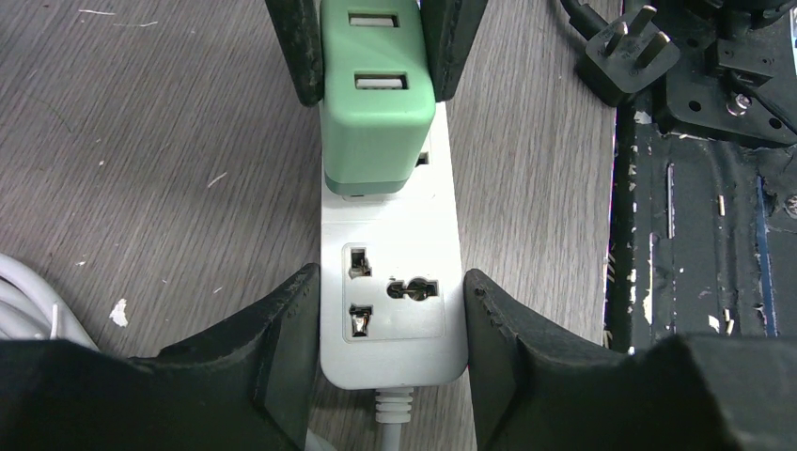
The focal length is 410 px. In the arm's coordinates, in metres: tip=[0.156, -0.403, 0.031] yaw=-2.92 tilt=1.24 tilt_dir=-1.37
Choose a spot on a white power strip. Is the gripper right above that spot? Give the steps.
White power strip: at (394, 338)
Spot straight below the gripper: (391, 276)
Error right in the image ≈ 0.000 m
Error up in the image ≈ -0.024 m
Image right, in the arm's axes = (cos(yaw), sin(yaw)) = (cos(-2.92), sin(-2.92)) = (-0.976, -0.220)
Image up, in the arm's axes = (-sin(yaw), cos(yaw)) = (0.220, -0.976)
Move = error right × image right + error up × image up = 0.000 × (-0.976, -0.220) + (-0.024) × (0.220, -0.976) = (-0.005, 0.023) m
New position = tip + move = (0.156, -0.403) + (-0.005, 0.023) = (0.151, -0.380) m
Distance to move = √((-0.005)² + 0.023²) = 0.024 m
Lined up (within 0.02 m)? 0.024 ≥ 0.02, so no
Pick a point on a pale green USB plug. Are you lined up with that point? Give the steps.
Pale green USB plug: at (377, 105)
Spot straight below the gripper: (391, 276)
Error right in the image ≈ -0.006 m
Error up in the image ≈ 0.022 m
Image right, in the arm's axes = (cos(yaw), sin(yaw)) = (cos(-2.92), sin(-2.92)) = (-0.976, -0.220)
Image up, in the arm's axes = (-sin(yaw), cos(yaw)) = (0.220, -0.976)
Move = error right × image right + error up × image up = -0.006 × (-0.976, -0.220) + 0.022 × (0.220, -0.976) = (0.011, -0.020) m
New position = tip + move = (0.156, -0.403) + (0.011, -0.020) = (0.167, -0.423) m
Distance to move = √(0.011² + (-0.020)²) = 0.023 m
Lined up (within 0.02 m)? 0.023 ≥ 0.02, so no
